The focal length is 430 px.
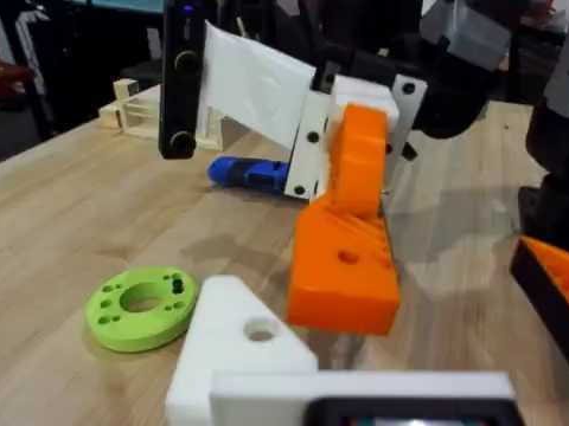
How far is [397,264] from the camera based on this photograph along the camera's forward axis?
0.434 meters

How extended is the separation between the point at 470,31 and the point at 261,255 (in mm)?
281

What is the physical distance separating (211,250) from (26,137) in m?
2.805

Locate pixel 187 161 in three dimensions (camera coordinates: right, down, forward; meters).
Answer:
(-0.139, -0.075, 0.641)

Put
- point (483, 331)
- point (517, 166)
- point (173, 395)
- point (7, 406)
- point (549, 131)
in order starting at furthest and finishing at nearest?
point (517, 166) → point (549, 131) → point (483, 331) → point (7, 406) → point (173, 395)

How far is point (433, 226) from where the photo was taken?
19.35 inches

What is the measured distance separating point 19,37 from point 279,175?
88.54 inches

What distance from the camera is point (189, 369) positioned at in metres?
0.117

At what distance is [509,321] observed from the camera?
1.202 feet

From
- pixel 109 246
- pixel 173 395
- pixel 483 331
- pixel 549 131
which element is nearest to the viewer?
pixel 173 395

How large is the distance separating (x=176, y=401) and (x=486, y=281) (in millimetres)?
379

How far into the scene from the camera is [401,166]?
622mm

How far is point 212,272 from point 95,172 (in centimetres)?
28.9

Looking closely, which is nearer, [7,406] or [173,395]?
[173,395]

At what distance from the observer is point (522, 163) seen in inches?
24.57

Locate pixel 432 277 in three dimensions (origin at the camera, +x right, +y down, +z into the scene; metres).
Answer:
(0.147, 0.064, 0.418)

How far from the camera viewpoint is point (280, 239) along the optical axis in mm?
475

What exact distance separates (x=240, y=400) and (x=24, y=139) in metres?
3.115

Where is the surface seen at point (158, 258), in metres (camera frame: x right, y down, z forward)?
(-0.128, 0.047, 0.451)

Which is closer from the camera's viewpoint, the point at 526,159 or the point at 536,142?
the point at 536,142

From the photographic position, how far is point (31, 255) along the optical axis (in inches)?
18.16

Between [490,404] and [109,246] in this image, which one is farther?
[109,246]

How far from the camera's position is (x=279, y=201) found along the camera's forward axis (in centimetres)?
54.2
